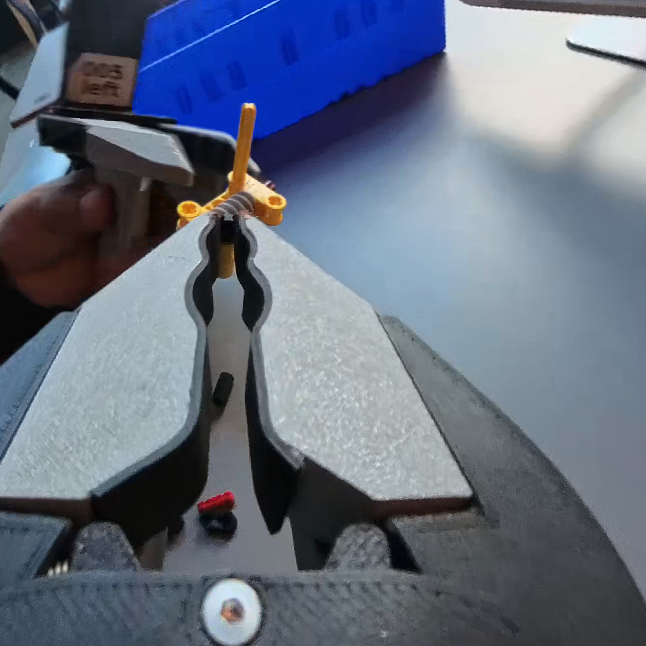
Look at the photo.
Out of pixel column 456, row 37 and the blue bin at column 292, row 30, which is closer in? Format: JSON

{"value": "blue bin at column 292, row 30"}

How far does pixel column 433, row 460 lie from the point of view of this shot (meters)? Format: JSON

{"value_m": 0.076}

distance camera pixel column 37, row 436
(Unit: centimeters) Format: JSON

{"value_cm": 6.7}

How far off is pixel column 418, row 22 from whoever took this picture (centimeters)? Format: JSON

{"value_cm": 41.5}

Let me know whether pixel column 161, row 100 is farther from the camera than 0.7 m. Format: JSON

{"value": false}

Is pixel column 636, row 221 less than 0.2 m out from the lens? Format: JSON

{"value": false}

